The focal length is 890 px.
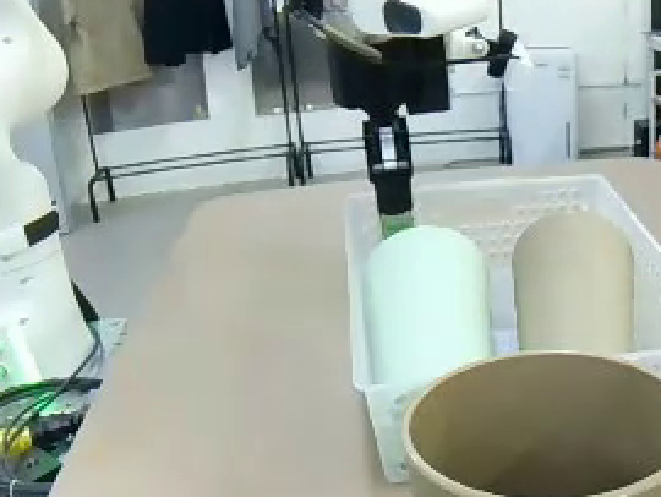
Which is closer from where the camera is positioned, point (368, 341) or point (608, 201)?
point (368, 341)

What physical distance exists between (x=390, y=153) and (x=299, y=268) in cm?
23.6

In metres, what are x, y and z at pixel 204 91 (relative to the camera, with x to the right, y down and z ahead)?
(-0.598, -0.732, 4.108)

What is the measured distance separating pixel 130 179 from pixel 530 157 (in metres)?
1.892

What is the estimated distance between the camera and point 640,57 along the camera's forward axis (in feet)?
13.260

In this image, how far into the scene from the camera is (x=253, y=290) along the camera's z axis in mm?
805

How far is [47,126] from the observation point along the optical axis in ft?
12.577

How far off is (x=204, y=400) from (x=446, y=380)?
0.375m

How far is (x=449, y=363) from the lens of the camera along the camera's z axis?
47.5cm

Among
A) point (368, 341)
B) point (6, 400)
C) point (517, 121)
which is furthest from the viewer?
point (517, 121)

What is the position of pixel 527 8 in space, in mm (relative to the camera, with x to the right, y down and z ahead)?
(874, -1134, 3993)

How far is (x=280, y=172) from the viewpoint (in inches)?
166.41

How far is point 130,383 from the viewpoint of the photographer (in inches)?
26.10

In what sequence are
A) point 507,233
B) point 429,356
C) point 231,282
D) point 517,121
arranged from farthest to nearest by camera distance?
point 517,121
point 231,282
point 507,233
point 429,356

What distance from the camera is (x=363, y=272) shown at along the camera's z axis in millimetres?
593

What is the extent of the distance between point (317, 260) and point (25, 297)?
33.2 cm

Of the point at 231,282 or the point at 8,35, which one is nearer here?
the point at 231,282

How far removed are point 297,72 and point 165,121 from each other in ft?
2.171

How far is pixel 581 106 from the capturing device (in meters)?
4.134

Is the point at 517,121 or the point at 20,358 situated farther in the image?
the point at 517,121

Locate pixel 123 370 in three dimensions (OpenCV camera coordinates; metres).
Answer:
(-0.163, 0.091, 0.682)

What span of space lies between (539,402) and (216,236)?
71.1 cm

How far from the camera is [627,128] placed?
415.8 cm
